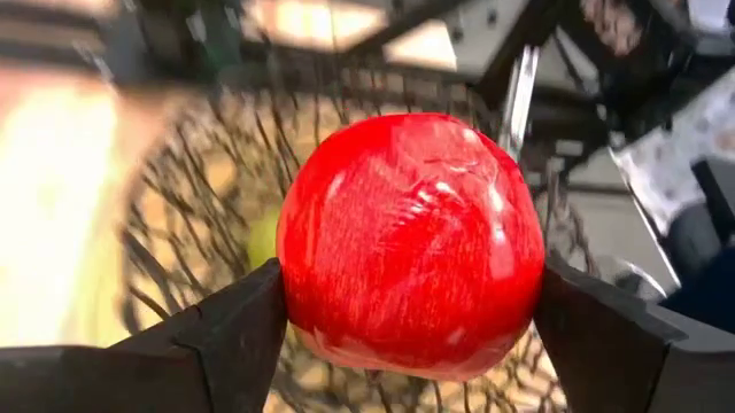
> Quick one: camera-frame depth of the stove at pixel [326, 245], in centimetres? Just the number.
Not found
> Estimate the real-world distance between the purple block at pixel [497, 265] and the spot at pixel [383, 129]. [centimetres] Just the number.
Not in the image
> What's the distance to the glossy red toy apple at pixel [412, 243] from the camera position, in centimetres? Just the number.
8.8
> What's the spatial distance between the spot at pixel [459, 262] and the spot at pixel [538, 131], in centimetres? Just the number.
49.5
